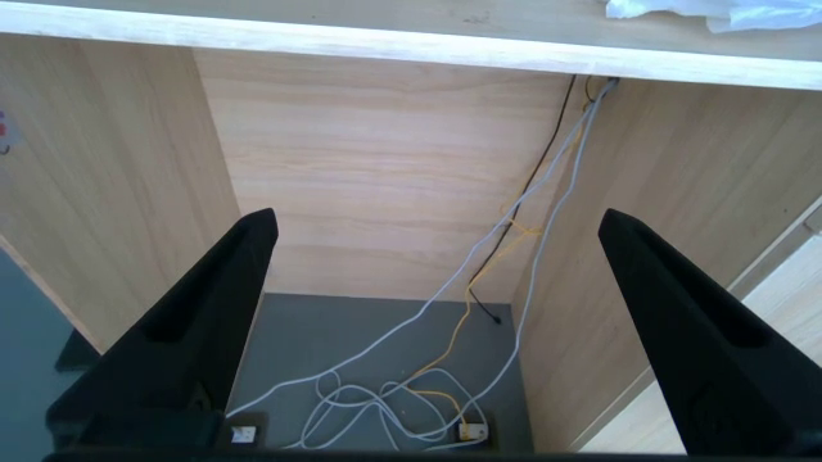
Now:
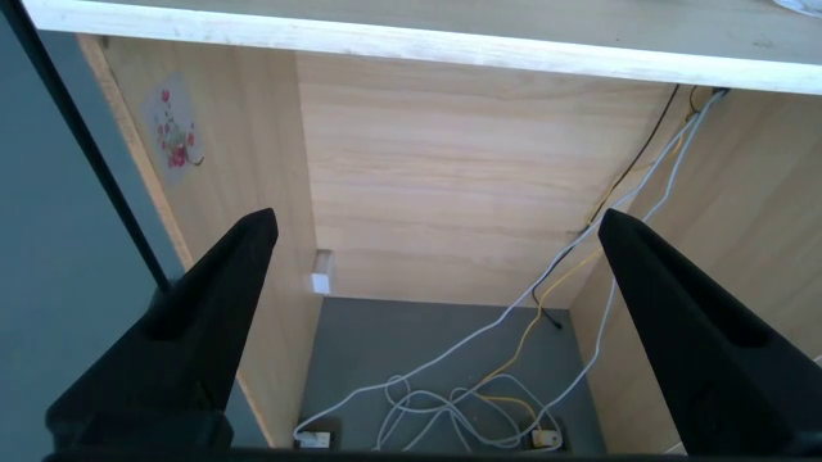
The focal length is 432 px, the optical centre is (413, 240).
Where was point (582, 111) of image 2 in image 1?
[484, 102]
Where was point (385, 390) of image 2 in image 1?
[316, 385]
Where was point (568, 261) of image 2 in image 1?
[499, 255]
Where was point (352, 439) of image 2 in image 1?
[277, 433]
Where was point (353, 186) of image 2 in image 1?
[272, 180]
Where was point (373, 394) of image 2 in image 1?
[299, 388]
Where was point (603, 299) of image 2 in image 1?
[532, 293]
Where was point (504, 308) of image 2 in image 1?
[444, 303]
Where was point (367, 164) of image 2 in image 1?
[282, 158]
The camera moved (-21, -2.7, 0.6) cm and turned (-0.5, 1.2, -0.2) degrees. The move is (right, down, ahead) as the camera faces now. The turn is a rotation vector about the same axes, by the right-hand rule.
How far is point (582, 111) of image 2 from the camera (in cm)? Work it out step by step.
In image 1: (484, 102)
Lens distortion: small
Without the rotation = (484, 102) rotated by (0.5, -1.2, 0.2) degrees = (475, 99)
Shift in x = 475 − 582 = -107 px
Pixels from centre = 475 − 413 = 62 px
Depth = (focal length × move right − pixels from centre × move ahead) ÷ shift = (432 × (-21) − 62 × 0.6) ÷ (-107) = (-9072 − 37.2) ÷ (-107) = -9109.2 ÷ (-107) = 85.1 cm
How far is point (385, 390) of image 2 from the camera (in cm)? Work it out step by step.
In image 1: (316, 385)
Lens distortion: small
Without the rotation = (316, 385) rotated by (0.5, -1.2, 0.2) degrees = (306, 381)
Shift in x = 306 − 385 = -79 px
Pixels from centre = 306 − 413 = -107 px
Depth = (focal length × move right − pixels from centre × move ahead) ÷ shift = (432 × (-21) − (-107) × 0.6) ÷ (-79) = (-9072 − (-64.2)) ÷ (-79) = -9007.8 ÷ (-79) = 114.0 cm
